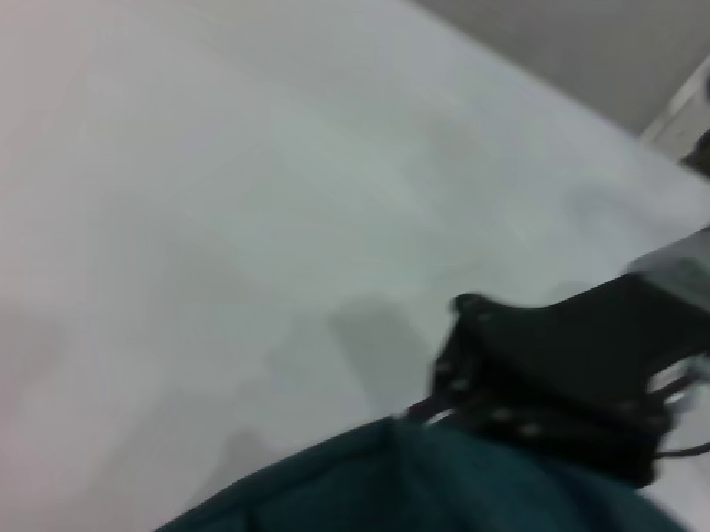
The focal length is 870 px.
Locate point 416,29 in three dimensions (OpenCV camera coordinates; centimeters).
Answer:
(4.8, -18.3, 68.1)

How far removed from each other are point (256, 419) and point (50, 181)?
0.517 feet

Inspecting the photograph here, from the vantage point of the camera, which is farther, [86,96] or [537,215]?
[537,215]

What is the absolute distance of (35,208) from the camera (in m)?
0.420

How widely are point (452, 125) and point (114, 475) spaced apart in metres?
0.363

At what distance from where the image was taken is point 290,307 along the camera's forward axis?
0.447 meters

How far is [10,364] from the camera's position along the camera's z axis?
0.363 metres

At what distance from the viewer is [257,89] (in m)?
0.550

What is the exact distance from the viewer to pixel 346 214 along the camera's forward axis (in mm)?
512

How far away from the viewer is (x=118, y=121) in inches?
18.94

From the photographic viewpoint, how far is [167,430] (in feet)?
1.225

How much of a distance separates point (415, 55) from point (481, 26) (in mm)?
807

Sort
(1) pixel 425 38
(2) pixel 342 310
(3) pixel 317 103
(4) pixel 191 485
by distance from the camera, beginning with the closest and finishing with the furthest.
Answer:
(4) pixel 191 485
(2) pixel 342 310
(3) pixel 317 103
(1) pixel 425 38

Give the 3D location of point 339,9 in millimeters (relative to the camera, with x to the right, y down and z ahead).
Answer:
(-12, -190, 653)

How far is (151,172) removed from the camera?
1.531 feet

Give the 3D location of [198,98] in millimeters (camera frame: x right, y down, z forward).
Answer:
(-93, -100, 522)

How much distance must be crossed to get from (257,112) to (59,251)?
172mm

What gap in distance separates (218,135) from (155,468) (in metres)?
0.217

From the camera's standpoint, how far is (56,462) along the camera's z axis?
345 mm

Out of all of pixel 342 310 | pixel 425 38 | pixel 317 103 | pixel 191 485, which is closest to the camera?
pixel 191 485

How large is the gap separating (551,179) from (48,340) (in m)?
0.382

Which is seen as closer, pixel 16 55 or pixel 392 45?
pixel 16 55

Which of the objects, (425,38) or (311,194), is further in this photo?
(425,38)
